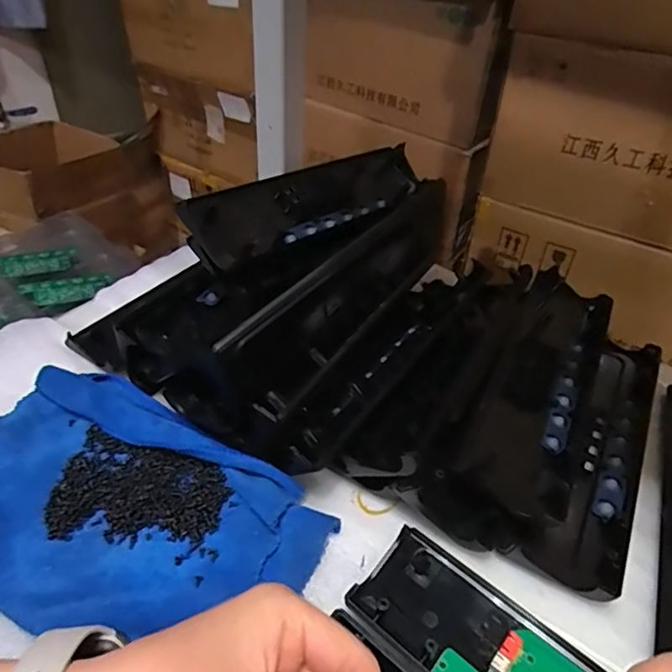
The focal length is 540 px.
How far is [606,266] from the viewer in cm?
95.1

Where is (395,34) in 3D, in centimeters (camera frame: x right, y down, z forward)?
(13.3, -67.5, 122.1)

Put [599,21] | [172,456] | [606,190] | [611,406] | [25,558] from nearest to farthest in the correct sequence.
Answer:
[25,558], [172,456], [611,406], [599,21], [606,190]

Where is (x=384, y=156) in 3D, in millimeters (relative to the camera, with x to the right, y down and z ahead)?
(46, -172, 523)

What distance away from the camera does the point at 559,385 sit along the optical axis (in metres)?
0.409

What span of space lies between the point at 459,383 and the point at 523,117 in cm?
67.6

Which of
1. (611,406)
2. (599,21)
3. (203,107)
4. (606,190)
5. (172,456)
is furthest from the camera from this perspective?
(203,107)

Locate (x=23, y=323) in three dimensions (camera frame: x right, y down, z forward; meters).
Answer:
(-0.269, -0.010, 0.469)

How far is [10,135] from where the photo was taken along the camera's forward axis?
4.872ft

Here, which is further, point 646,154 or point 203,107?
point 203,107

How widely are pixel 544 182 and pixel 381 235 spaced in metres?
0.652

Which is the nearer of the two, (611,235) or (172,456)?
(172,456)

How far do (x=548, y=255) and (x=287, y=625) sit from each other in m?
0.919

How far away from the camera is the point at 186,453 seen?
14.42 inches

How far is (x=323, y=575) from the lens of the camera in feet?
1.052

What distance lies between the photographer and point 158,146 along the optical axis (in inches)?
69.20

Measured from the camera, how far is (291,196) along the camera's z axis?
0.439 m

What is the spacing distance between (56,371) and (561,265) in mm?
843

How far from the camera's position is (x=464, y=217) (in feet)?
4.134

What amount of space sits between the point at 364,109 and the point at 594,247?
0.589m

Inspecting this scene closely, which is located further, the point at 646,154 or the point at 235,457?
the point at 646,154

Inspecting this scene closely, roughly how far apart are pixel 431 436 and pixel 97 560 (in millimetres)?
208

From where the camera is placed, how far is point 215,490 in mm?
350
